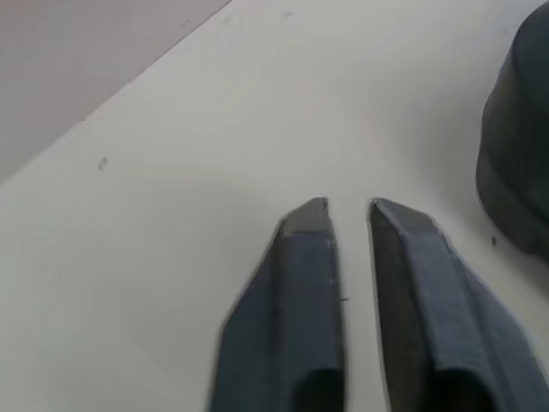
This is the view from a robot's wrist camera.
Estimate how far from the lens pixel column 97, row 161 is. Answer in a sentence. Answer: The distance between the lens and pixel column 97, row 161 is 195mm.
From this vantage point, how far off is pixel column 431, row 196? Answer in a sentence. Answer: The distance from the camera to pixel column 431, row 196 is 160mm.
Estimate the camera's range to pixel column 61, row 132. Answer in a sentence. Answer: The camera's distance to pixel column 61, row 132 comes out to 206mm.
